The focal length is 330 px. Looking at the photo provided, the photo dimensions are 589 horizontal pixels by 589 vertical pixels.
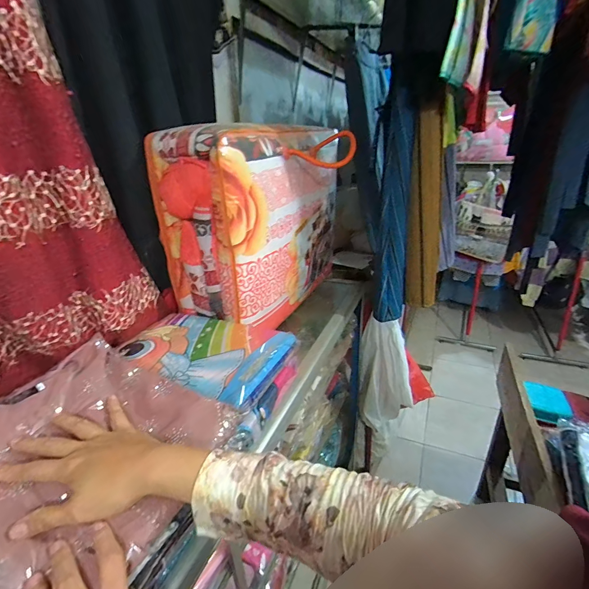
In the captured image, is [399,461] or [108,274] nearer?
[108,274]

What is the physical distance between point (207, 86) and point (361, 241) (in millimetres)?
752

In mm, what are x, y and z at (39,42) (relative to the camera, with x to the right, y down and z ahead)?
(-317, -314, 423)

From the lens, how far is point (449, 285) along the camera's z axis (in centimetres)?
253.1

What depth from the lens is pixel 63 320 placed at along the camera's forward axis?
525mm

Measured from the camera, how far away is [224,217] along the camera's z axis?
0.579m

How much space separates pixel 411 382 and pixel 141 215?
3.099 feet

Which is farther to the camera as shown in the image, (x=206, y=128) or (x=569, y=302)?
(x=569, y=302)

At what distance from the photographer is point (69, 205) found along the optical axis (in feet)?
1.602

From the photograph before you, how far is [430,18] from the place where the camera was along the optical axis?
21.24 inches

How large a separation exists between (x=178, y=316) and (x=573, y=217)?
0.850 m

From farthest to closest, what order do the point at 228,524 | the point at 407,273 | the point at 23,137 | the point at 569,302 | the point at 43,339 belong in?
the point at 569,302 > the point at 407,273 > the point at 43,339 > the point at 23,137 > the point at 228,524

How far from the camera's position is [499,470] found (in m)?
1.376

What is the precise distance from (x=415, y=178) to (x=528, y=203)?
26.6 cm

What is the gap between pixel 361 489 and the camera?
12.32 inches

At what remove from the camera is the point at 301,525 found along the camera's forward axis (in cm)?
29.6

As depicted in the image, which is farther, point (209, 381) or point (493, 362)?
point (493, 362)

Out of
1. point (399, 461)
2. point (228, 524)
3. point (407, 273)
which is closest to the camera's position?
point (228, 524)

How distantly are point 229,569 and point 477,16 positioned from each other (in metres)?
0.984

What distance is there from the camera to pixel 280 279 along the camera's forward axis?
0.722 meters

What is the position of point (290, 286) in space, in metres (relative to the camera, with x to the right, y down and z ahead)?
(-0.008, -0.019, 0.782)

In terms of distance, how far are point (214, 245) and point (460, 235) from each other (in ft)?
6.255

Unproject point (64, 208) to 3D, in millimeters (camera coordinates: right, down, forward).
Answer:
(-334, -125, 492)
